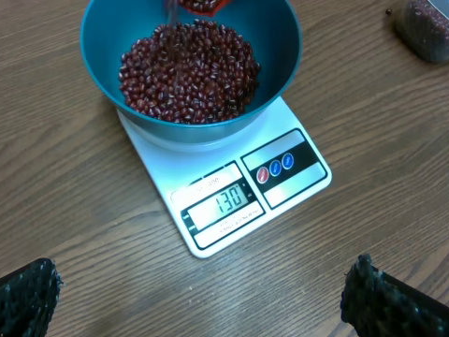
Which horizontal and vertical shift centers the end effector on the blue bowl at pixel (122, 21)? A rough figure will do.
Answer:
You'd go 7 cm left and 7 cm up.
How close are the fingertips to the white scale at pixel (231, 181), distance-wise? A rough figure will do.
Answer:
Looks like 18 cm.
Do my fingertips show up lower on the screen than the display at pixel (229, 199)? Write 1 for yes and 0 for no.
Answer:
1.
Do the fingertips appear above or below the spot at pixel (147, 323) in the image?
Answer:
In the image, the fingertips are above the spot at pixel (147, 323).
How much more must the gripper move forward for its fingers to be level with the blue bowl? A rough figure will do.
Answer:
About 22 cm, forward only.
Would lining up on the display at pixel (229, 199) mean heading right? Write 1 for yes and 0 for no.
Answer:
1
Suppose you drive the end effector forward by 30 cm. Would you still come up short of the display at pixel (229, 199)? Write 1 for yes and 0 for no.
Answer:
0
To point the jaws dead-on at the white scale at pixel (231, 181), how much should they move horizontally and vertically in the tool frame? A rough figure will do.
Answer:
It's 2 cm right and 6 cm down in the gripper's frame.
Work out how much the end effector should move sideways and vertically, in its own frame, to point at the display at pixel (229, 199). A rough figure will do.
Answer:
To line the gripper up with the display at pixel (229, 199) in its own frame, it should move 2 cm right and 7 cm down.
